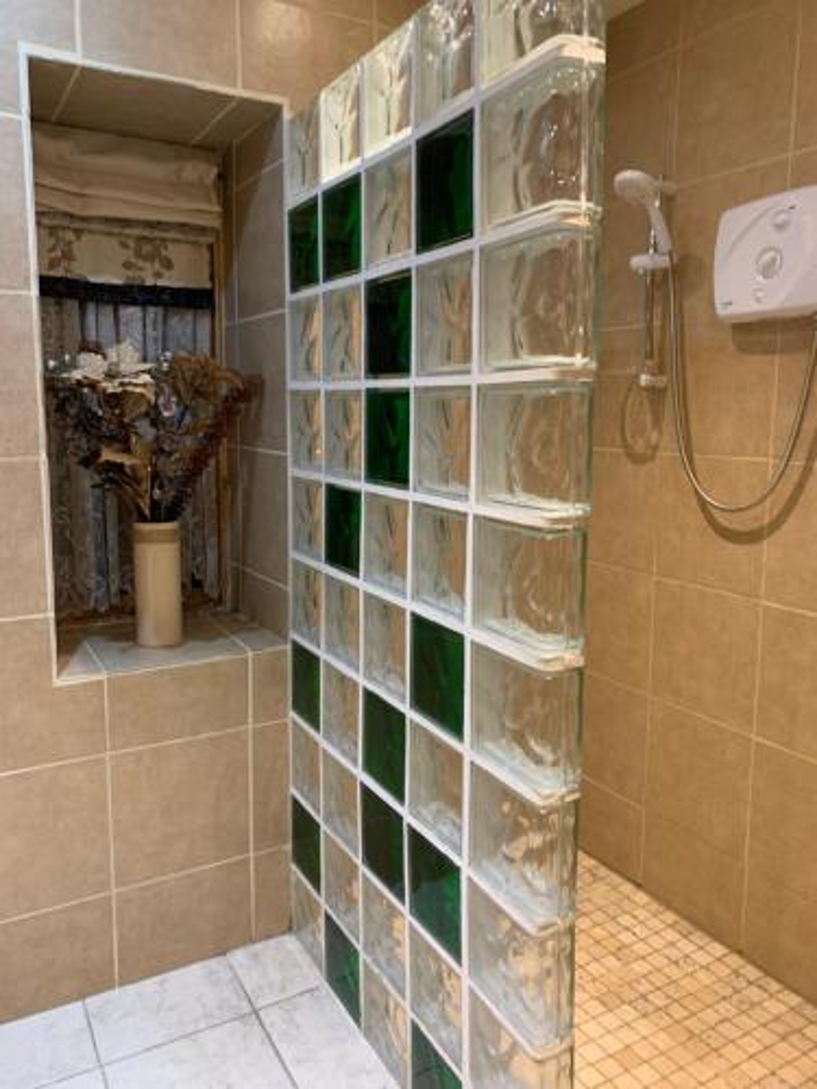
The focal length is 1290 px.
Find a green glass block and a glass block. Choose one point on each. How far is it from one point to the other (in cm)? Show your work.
Green glass block: at (445, 184), depth ≈ 194.7 cm
Glass block: at (521, 972), depth ≈ 190.1 cm
Gap across the image ≈ 118.5 cm
Depth gap = 194.7 - 190.1 = 4.6 cm
Total distance = sqrt(gap across the image^2 + depth gap^2) = sqrt(118.5^2 + 4.6^2) = 118.6 cm
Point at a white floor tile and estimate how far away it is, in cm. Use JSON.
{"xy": [166, 1009], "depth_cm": 250.0}
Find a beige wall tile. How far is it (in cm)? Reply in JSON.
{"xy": [179, 806], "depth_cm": 256.9}
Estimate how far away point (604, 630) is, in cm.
312.9
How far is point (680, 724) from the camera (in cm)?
290.3
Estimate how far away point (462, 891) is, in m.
2.022
